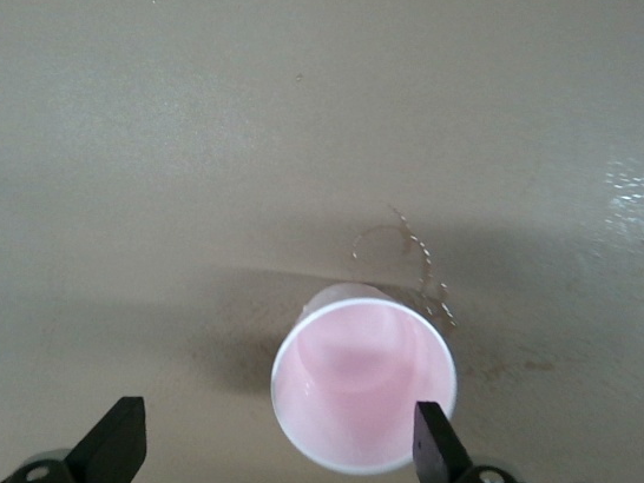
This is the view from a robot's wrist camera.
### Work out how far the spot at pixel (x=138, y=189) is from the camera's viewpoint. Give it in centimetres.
26.1 centimetres.

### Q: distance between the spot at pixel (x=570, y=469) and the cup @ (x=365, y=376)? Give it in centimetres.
14.6 centimetres.

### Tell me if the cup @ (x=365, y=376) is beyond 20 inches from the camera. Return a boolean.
False

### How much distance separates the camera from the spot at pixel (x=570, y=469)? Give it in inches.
11.3 inches.

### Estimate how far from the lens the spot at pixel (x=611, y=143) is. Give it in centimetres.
26.3 centimetres.

